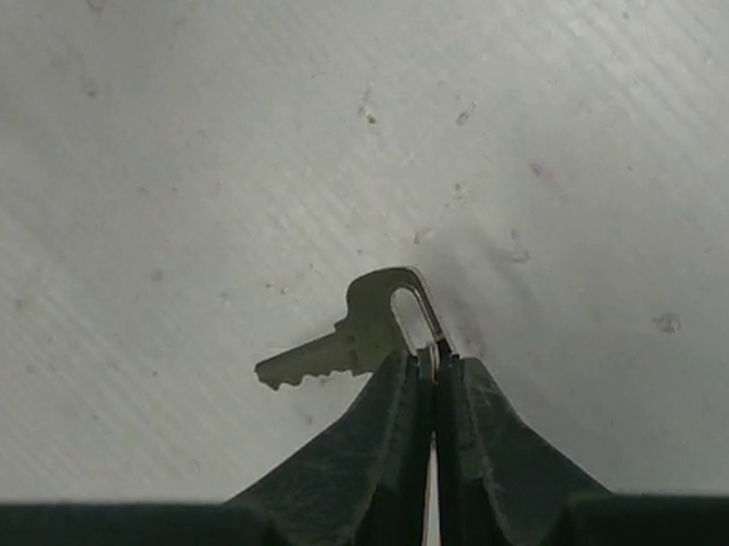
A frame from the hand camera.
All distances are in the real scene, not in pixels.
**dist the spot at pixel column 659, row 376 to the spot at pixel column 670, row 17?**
Roughly 3.1 inches

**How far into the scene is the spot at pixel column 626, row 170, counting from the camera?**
Roughly 6.6 inches

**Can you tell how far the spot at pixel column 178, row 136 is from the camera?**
Roughly 7.6 inches

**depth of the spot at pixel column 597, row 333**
Roughly 6.9 inches

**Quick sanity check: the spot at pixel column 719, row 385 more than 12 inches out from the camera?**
Nope

